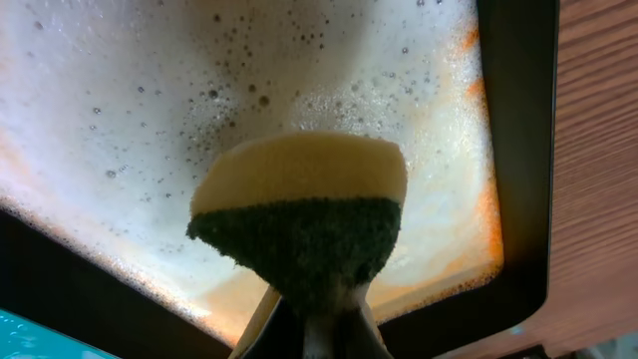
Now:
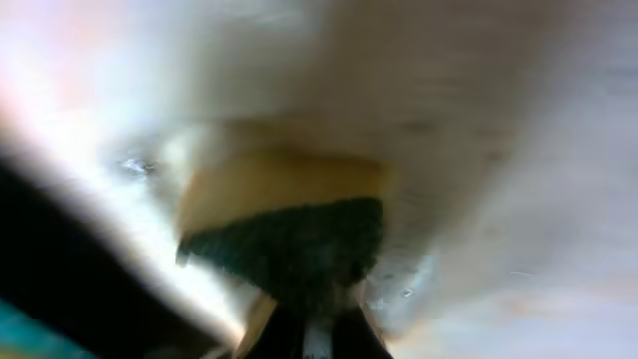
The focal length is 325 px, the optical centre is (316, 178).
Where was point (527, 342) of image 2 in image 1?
hidden
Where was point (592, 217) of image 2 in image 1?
[355, 120]
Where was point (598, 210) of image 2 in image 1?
[355, 115]
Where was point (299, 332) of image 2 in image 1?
on the gripper
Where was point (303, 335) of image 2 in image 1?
on the gripper
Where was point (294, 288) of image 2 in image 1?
on the gripper
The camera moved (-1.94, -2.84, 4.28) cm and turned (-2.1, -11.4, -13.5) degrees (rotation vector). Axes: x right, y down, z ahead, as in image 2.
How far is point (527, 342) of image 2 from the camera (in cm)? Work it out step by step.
Match in image 1: hidden, so can't triangulate
Depth ≈ 11.1 cm
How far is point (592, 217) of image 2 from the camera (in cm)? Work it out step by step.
Match in image 1: (355, 120)
Lens distortion: small
With the camera's turn undone = (355, 120) rotated by (2.1, 11.4, 13.5) degrees = (438, 124)
Shift in x = 438 - 592 = -154 px
Pixels from centre = 438 - 316 = 122 px
Depth = (focal length * move right - pixels from centre * move ahead) / shift = (325 * (-1.94) - 122 * 4.28) / (-154) = (-630.5 - 522.16) / (-154) = -1152.66 / (-154) = 7.5 cm
